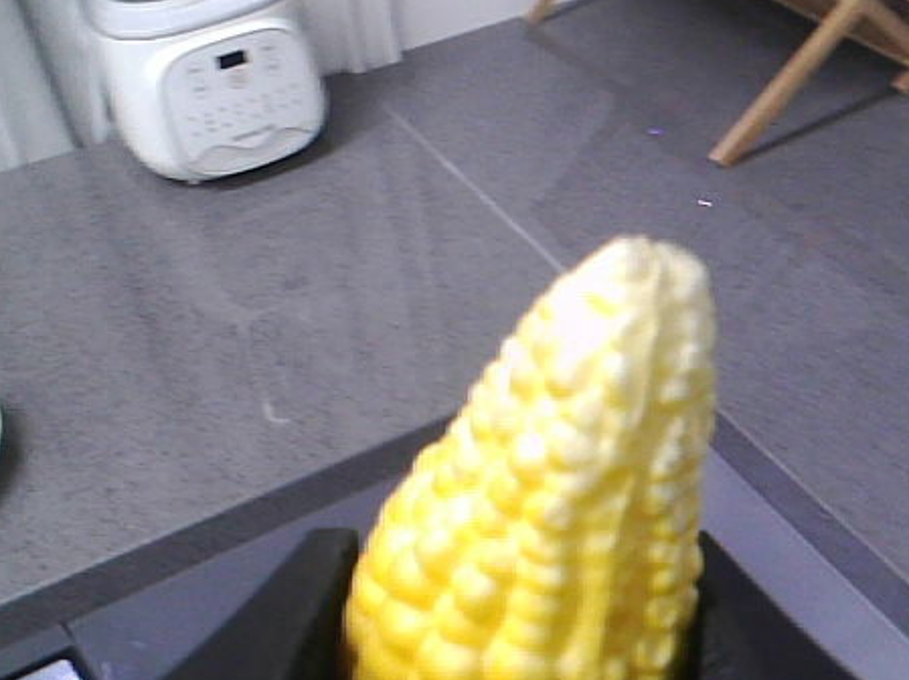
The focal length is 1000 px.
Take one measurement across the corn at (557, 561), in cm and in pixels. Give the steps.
True size ≈ 3.4 cm
Edges: (370, 540), (695, 577)
Size in pixels = √((695 − 370)² + (577 − 540)²) = 327 px
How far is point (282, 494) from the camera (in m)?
0.73
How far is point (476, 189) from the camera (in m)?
1.01
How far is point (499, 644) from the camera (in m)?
0.09
